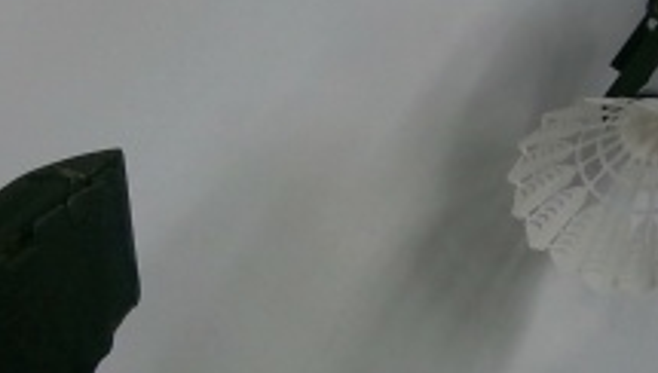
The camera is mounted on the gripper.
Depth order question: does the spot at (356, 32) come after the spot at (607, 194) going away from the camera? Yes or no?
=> Yes
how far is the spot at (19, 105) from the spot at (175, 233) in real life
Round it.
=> 0.10 metres
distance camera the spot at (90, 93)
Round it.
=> 0.32 metres
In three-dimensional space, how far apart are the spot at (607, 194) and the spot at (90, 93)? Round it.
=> 0.24 metres
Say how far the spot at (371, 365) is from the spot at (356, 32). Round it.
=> 0.17 metres
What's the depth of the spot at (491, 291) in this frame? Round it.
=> 0.27 metres
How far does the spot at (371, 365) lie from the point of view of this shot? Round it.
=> 0.26 metres
